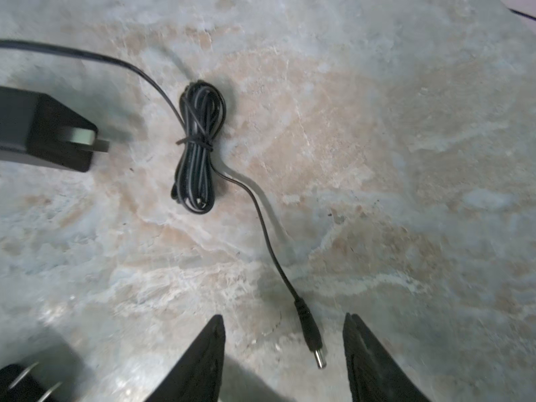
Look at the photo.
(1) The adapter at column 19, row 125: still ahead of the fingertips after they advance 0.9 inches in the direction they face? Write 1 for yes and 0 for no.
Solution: 1
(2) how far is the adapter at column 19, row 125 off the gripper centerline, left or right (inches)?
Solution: left 4.3
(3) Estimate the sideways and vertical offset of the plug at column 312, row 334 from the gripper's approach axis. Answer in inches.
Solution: right 0.6, down 1.2
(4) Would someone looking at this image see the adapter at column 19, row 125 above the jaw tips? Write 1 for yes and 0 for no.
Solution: 1
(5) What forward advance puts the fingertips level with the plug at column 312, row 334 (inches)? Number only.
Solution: 0.7
